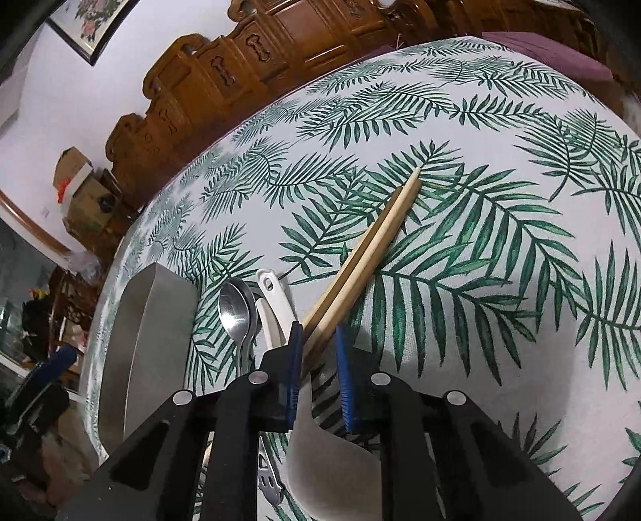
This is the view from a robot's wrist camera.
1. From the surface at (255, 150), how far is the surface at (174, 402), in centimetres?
about 37.6 cm
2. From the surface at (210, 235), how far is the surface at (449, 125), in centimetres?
about 29.1 cm
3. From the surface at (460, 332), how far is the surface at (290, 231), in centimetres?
about 15.1 cm
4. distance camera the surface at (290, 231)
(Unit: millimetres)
about 204 mm
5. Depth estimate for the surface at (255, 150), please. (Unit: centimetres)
about 35.2 cm
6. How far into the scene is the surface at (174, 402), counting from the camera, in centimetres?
about 6.3 cm
